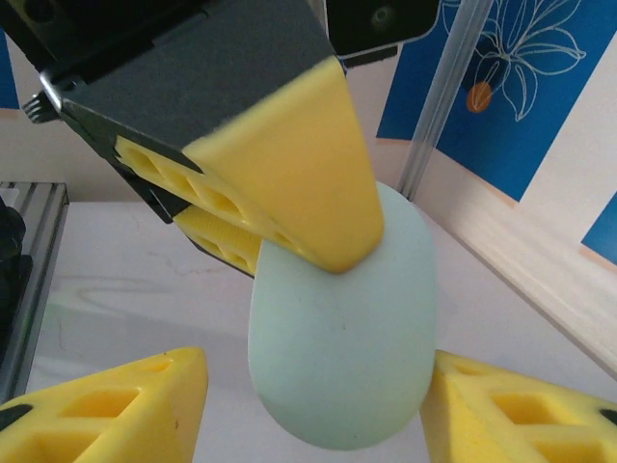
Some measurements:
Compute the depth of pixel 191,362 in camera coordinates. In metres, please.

0.08

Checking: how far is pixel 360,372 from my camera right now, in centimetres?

7

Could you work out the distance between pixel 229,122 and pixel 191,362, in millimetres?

52

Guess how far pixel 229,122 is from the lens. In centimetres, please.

6

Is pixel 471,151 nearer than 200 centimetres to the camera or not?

yes

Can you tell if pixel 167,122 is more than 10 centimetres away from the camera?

no

